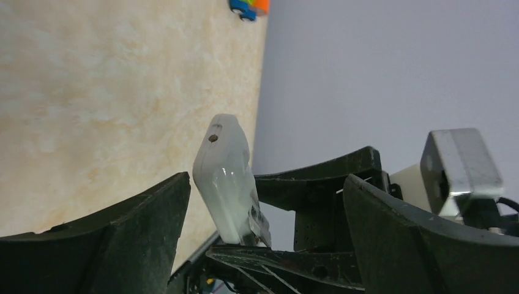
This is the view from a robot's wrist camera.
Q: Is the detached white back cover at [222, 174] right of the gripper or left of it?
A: left
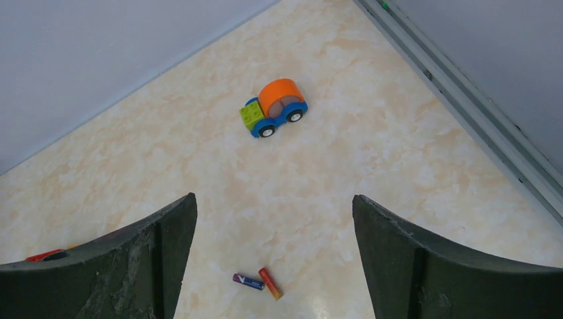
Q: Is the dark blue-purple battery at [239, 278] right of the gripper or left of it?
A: left
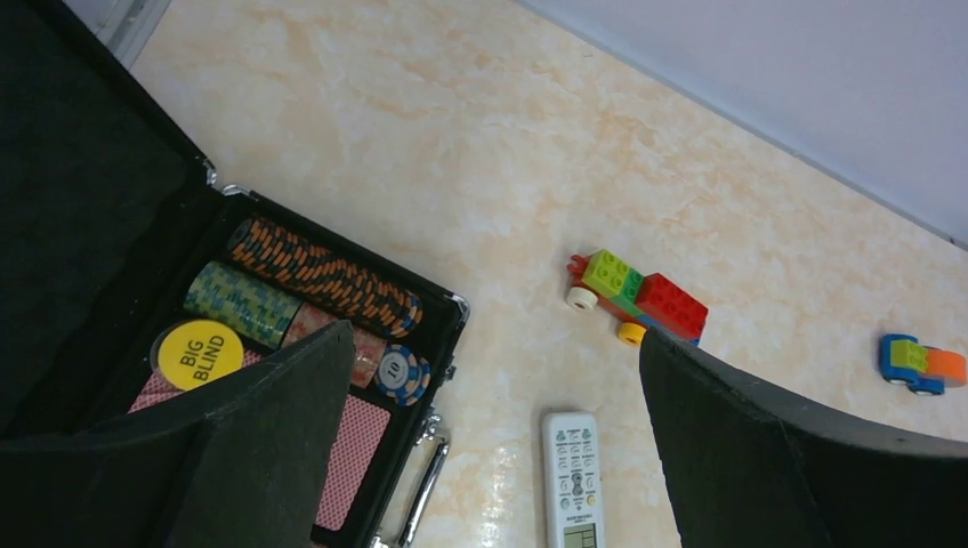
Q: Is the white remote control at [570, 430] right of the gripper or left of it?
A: right
